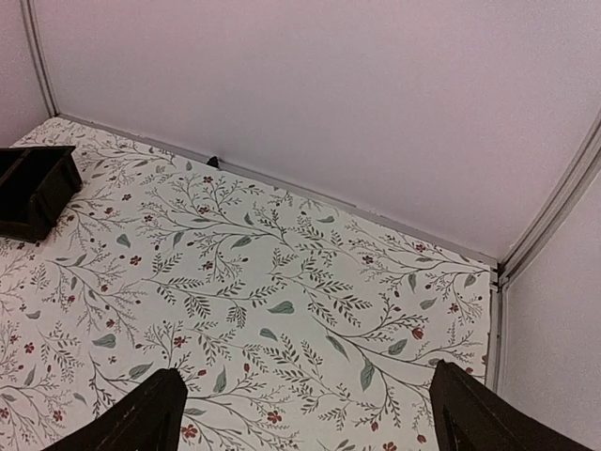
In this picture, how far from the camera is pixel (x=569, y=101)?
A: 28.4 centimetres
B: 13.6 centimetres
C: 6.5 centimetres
A
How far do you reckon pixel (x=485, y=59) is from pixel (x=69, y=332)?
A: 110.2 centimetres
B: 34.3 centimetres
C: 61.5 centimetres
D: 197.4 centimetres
C
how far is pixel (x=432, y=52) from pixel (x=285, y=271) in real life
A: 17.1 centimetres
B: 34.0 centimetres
B
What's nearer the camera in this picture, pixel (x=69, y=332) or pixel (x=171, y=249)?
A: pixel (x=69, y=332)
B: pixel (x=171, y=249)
A
